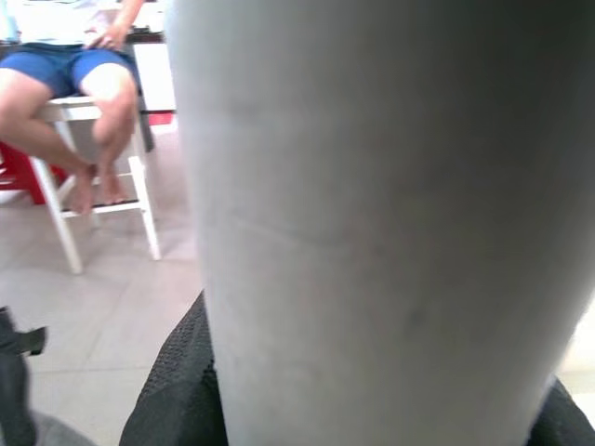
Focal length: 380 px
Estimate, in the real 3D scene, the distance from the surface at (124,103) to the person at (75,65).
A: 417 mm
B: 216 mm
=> B: 216 mm
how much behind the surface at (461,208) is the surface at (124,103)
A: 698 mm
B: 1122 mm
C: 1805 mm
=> B: 1122 mm
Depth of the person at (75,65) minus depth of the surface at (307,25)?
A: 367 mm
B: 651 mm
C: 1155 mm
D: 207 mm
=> C: 1155 mm
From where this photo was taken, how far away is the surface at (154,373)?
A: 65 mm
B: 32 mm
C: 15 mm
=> A: 65 mm
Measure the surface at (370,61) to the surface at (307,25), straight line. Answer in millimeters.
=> 8 mm
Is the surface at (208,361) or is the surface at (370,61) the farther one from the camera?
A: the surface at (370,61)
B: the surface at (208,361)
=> B: the surface at (208,361)
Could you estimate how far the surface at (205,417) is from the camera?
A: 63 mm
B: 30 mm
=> A: 63 mm
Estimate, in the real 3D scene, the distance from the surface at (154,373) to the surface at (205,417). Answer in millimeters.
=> 12 mm
